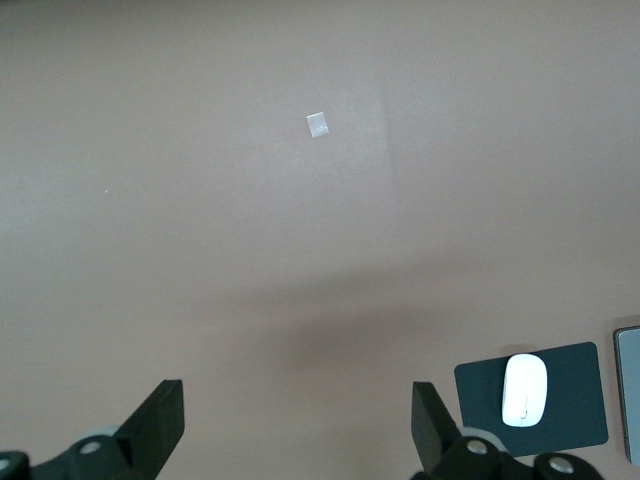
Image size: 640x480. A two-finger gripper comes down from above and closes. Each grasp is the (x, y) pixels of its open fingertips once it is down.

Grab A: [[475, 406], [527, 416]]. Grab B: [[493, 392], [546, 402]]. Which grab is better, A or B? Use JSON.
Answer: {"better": "B", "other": "finger_hits_object"}

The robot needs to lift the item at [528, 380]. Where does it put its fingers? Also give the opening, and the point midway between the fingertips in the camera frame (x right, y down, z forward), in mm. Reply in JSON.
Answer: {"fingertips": [[494, 382], [548, 392]], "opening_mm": 79, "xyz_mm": [291, 210, 564]}

